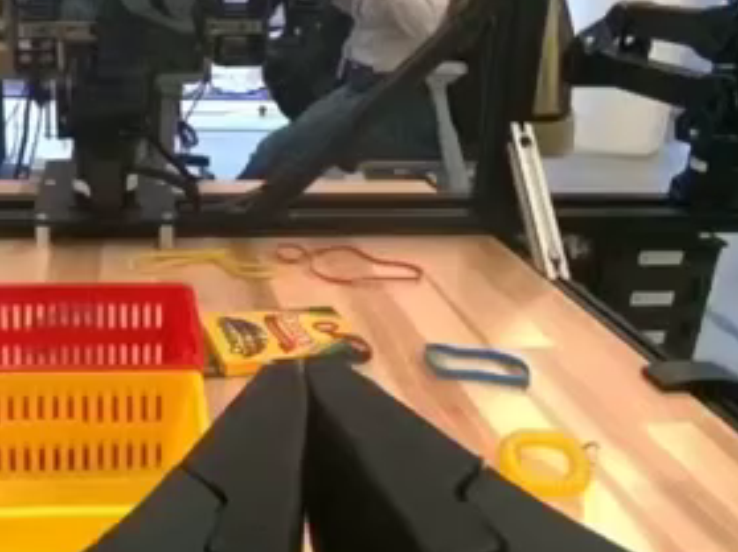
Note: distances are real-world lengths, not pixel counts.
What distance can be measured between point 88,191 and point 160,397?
1.239ft

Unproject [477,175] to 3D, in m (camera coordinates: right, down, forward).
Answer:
(0.097, -0.094, 0.820)

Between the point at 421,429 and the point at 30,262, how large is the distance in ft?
2.127

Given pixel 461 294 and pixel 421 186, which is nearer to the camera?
pixel 461 294

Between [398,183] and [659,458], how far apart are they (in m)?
0.490

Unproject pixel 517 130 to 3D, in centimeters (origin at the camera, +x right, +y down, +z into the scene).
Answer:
(12.9, -13.1, 79.3)

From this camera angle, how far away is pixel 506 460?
0.466 m

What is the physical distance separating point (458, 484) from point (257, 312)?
20.72 inches

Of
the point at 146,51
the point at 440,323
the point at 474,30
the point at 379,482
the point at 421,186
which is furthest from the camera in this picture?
the point at 421,186

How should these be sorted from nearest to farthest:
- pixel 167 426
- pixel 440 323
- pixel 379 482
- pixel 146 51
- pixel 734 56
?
pixel 379 482 → pixel 167 426 → pixel 146 51 → pixel 440 323 → pixel 734 56

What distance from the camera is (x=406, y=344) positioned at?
1.948 ft

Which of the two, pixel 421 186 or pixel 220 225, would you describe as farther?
pixel 421 186

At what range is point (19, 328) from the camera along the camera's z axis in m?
0.486

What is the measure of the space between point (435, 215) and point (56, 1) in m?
0.409

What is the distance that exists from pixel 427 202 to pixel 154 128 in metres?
0.278

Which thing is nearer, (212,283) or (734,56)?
(212,283)

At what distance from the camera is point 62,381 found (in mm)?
391

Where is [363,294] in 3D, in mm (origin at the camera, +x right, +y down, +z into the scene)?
(-6, 14, 673)

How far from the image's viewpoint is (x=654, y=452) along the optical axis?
501 mm

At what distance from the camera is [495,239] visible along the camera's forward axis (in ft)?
2.717

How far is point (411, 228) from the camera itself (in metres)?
0.815

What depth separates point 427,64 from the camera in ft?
2.475

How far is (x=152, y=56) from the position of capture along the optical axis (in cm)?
52.9
